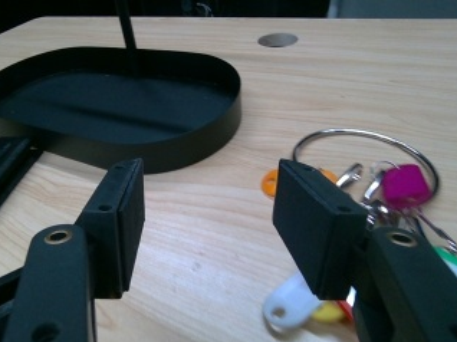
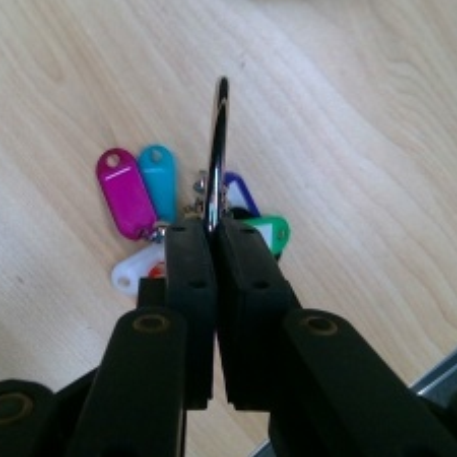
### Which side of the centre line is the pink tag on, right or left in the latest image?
Left.

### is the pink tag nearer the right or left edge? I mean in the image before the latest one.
Right.

